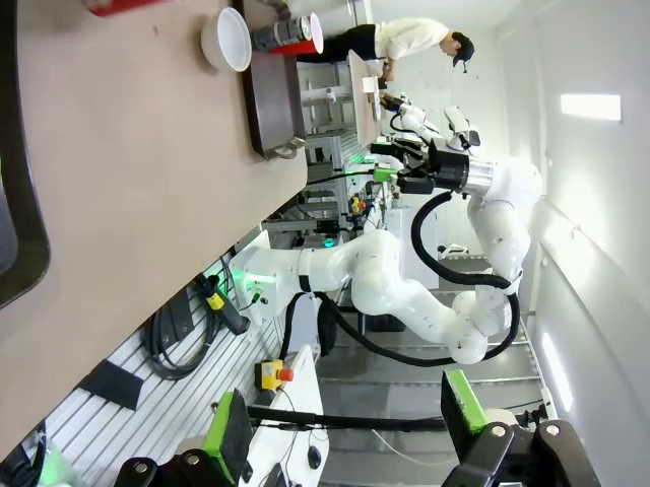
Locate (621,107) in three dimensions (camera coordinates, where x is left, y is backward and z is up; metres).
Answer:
(-2.255, -1.896, 1.072)

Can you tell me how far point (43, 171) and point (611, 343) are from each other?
3229 mm

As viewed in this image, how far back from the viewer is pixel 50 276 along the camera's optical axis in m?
0.307

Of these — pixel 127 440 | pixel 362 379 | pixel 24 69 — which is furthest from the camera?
pixel 362 379

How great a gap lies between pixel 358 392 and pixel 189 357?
2819 mm

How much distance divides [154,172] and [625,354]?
2.992m

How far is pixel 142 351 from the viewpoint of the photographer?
576mm

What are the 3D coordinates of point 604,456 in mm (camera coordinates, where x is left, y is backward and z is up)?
(-2236, -1883, -1590)

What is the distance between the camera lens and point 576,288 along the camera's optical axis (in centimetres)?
275.4

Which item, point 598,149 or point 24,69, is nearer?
point 24,69

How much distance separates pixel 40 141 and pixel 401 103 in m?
2.196

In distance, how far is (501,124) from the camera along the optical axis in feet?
13.842

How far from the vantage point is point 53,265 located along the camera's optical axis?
31.3 centimetres

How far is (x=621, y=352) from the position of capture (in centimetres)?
198.3

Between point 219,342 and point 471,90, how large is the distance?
457.5 cm

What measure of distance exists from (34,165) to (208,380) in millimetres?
596

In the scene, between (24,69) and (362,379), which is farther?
(362,379)

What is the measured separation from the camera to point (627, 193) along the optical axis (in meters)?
1.982

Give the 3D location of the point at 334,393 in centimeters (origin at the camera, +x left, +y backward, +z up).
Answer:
(-16.4, -321.7, -130.3)

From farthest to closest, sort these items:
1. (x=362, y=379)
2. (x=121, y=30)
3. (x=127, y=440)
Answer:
1. (x=362, y=379)
2. (x=127, y=440)
3. (x=121, y=30)

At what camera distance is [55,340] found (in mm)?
308

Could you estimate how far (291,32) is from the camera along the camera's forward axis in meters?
0.646

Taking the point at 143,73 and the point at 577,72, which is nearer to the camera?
the point at 143,73
